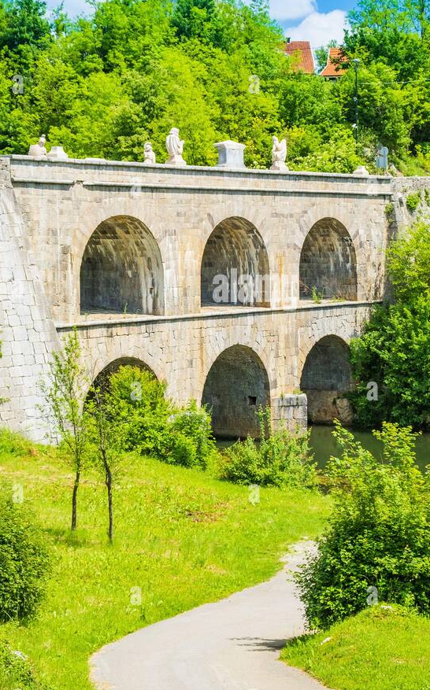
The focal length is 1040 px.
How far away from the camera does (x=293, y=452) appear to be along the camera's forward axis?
104 ft

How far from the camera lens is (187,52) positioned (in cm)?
5604

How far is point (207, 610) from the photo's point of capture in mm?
18182

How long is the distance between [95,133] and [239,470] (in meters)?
21.2

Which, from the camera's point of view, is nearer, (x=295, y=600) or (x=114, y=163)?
(x=295, y=600)

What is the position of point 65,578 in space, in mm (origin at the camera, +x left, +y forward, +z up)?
(2577, 18188, -4044)

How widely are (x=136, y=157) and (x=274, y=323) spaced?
1099 cm

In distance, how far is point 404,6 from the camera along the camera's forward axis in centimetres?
5604

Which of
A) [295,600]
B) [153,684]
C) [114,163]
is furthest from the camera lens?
[114,163]

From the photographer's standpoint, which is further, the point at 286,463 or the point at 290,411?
the point at 290,411

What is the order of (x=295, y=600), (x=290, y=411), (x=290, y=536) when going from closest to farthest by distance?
(x=295, y=600), (x=290, y=536), (x=290, y=411)

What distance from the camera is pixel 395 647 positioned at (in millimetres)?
12844

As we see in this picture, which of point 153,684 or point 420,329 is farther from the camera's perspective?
point 420,329

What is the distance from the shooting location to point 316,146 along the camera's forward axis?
4872 centimetres

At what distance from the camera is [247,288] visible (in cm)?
3589

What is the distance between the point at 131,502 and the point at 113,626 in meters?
7.85

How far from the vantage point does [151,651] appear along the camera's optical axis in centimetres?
1496

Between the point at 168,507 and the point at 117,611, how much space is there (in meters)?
7.45

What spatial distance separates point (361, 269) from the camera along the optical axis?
131 ft

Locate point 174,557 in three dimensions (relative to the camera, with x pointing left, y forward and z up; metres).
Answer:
(0.81, 20.89, -4.24)

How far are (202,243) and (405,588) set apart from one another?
1912cm

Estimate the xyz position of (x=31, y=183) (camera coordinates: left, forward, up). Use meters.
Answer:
(4.74, 27.12, 4.19)

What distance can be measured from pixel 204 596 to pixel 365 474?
5.24 m
